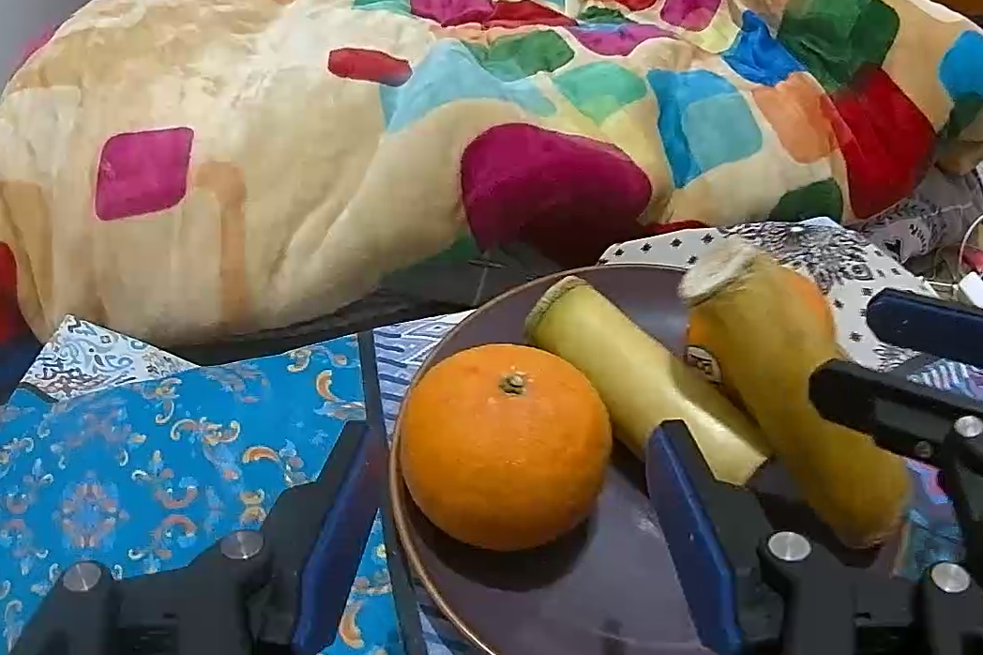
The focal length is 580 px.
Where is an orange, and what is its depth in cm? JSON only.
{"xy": [503, 429], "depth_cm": 15.6}
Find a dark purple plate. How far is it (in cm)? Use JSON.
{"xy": [586, 616], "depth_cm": 16.2}
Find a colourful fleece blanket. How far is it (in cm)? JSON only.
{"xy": [216, 154], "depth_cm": 40.2}
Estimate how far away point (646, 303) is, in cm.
25.8
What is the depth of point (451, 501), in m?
0.154
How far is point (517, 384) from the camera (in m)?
0.166
